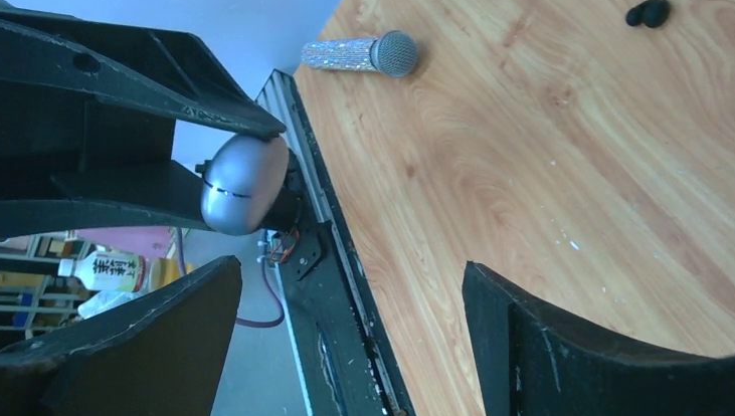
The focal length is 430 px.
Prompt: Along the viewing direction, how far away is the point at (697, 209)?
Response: About 27.1 cm

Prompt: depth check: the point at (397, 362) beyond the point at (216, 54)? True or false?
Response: False

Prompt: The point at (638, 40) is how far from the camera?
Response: About 31.8 cm

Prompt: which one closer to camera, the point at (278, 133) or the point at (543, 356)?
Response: The point at (543, 356)

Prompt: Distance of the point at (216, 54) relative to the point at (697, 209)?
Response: About 71.2 cm

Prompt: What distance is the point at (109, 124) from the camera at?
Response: About 21.5 cm

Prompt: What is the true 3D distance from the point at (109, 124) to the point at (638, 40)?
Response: About 35.6 cm

